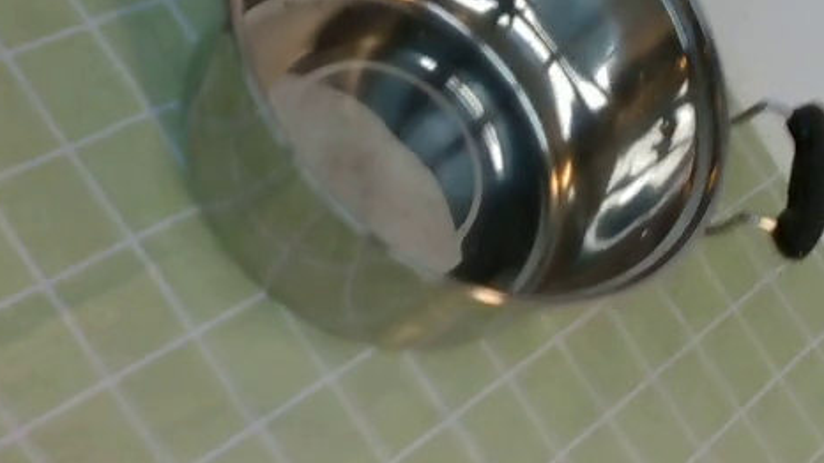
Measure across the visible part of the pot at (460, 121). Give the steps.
Real size ≈ 23.6 cm
Edges: (187, 124), (696, 1)
Apparent size = √((696 - 187)² + (124 - 1)²) = 524 px
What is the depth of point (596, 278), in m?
0.456
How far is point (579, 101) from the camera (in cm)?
56.0
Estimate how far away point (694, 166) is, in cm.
48.5
